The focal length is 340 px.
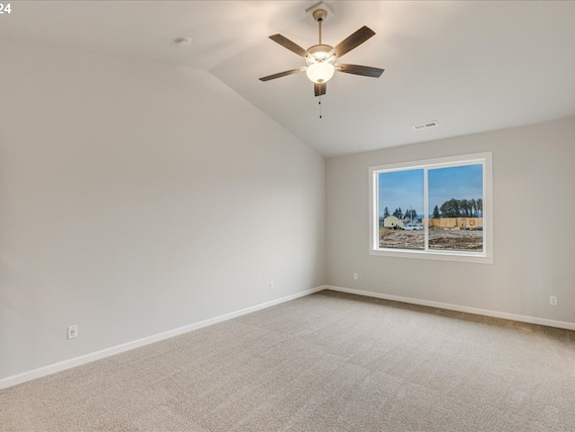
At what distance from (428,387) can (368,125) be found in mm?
3596

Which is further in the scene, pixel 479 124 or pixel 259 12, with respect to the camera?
pixel 479 124

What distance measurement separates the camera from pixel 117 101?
11.9 feet

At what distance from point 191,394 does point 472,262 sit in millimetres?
4163

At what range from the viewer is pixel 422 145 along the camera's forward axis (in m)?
5.38

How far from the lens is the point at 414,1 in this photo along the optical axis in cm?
280

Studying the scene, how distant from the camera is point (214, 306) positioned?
4.54 metres

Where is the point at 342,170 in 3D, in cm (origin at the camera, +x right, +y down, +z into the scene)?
(103, -86, 634)

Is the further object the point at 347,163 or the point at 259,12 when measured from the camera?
the point at 347,163

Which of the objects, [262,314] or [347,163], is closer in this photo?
[262,314]

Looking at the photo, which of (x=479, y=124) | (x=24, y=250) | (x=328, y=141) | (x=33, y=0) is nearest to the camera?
(x=33, y=0)

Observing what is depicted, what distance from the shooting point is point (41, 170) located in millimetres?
3100

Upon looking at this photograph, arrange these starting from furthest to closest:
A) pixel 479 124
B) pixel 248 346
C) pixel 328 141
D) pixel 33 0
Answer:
pixel 328 141, pixel 479 124, pixel 248 346, pixel 33 0

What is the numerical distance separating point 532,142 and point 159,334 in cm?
528

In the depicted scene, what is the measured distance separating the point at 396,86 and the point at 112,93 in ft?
10.5

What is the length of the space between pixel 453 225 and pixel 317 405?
12.5ft

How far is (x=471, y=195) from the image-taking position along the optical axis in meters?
5.06

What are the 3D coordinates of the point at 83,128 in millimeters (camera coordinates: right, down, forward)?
(-2033, -866, 3359)

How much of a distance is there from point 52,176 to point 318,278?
4.57 m

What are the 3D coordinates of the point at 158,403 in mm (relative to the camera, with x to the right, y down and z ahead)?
(-1003, 1451, 2615)

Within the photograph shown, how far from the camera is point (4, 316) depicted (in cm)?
288

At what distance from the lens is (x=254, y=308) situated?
200 inches

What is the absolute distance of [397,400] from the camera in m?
2.63
